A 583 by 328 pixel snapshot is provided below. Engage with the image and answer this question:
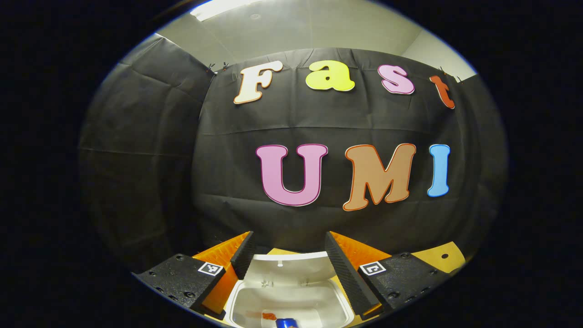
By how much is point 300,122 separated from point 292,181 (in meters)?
0.30

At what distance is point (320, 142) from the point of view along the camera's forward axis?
0.59 meters

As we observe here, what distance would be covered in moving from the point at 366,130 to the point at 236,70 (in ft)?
2.81

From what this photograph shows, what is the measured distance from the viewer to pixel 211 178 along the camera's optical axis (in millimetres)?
699

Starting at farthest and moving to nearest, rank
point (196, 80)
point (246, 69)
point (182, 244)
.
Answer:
point (246, 69), point (196, 80), point (182, 244)

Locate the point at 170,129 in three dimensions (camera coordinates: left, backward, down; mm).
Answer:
(561, -477, -188)

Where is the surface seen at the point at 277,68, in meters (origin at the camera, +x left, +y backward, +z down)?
(0.075, -0.623, -0.607)

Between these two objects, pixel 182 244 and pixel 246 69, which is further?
pixel 246 69

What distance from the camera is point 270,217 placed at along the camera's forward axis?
66.3cm

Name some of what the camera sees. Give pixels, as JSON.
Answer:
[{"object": "orange scrap", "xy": [269, 315]}]

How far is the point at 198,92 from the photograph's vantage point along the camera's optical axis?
24.40 inches

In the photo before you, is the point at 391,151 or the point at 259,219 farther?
the point at 259,219

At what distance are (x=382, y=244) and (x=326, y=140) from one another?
2.219 feet

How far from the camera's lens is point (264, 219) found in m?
0.67

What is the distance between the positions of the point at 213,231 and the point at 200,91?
0.96 metres

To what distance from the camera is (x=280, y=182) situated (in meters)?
0.64

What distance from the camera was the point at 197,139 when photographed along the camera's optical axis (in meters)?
0.69

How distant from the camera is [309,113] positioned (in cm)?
59.4
